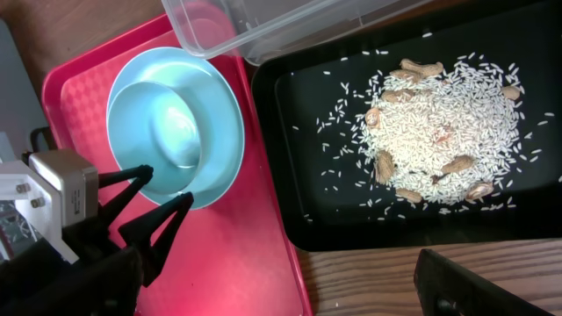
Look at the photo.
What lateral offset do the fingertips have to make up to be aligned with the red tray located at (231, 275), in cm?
Probably 6.1 cm left.

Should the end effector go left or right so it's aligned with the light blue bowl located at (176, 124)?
Left, that's it.

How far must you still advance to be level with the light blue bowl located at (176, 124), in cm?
The light blue bowl located at (176, 124) is 24.9 cm ahead.

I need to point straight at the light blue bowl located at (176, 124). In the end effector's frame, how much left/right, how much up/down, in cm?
To center the light blue bowl located at (176, 124) on the tool axis, the gripper moves 12.1 cm left and 3.3 cm down.

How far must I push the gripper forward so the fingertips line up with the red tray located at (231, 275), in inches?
Approx. 7.7 in.

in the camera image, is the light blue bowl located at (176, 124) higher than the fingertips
Yes.

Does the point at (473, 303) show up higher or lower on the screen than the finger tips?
In the photo, the point at (473, 303) appears lower than the finger tips.

